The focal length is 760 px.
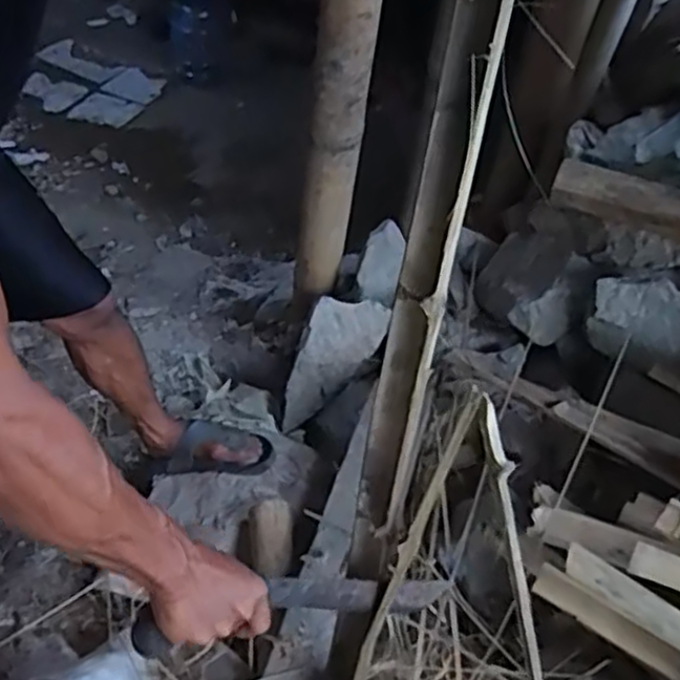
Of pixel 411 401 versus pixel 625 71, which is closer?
pixel 411 401

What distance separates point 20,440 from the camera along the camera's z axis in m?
0.493

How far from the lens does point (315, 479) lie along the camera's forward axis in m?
1.371

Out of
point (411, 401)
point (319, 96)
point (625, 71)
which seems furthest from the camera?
point (625, 71)

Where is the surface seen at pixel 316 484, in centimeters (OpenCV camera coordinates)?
(-4.3, 26.2, 136.6)

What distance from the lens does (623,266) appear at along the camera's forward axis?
136.6 centimetres

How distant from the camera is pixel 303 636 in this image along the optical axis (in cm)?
102.0

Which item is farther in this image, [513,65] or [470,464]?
[513,65]

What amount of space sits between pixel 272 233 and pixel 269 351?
73.8 cm

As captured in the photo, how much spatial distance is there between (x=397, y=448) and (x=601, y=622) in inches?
15.07

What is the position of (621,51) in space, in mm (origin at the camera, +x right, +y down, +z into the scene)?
(565, -577, 1539)

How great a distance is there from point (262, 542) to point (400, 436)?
505mm

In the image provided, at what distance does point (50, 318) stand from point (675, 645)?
34.83 inches

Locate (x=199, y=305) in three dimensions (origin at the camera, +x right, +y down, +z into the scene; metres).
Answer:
(-0.374, -0.091, 2.009)

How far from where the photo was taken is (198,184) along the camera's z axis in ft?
8.994

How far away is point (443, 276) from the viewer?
2.366 ft

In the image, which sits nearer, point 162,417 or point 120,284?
point 162,417

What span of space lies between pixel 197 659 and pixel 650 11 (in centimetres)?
143.5

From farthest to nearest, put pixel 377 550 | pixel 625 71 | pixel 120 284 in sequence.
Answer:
pixel 120 284
pixel 625 71
pixel 377 550

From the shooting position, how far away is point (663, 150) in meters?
1.175

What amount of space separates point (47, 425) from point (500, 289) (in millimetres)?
1158

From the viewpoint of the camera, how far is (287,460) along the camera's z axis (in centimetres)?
137.2

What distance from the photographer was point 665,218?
3.313 feet
